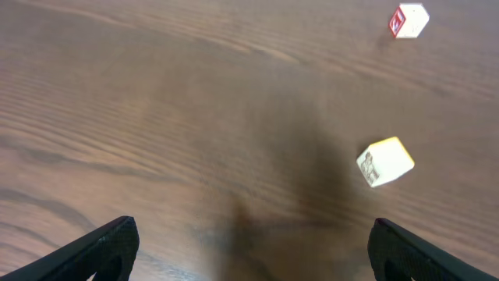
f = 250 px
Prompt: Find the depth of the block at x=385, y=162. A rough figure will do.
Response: 21 cm

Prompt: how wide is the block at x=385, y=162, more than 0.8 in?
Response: yes

